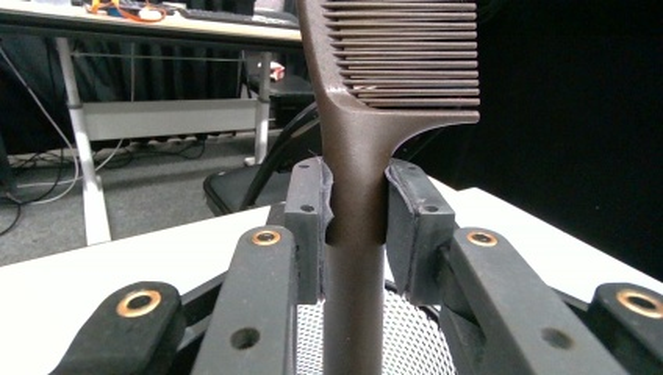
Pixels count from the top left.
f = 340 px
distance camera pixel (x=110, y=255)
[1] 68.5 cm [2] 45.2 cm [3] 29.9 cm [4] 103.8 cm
[3]
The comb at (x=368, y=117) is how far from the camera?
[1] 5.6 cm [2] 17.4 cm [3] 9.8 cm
[3]
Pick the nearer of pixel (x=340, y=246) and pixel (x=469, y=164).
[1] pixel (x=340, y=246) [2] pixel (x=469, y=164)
[1]
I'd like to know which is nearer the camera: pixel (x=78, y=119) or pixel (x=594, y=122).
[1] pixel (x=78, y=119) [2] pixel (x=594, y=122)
[2]
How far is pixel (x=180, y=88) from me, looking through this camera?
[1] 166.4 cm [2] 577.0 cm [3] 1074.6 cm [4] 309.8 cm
[1]
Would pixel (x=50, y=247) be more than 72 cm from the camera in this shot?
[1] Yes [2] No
[1]
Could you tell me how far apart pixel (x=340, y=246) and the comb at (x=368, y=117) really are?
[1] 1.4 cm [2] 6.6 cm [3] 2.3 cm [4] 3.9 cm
[4]
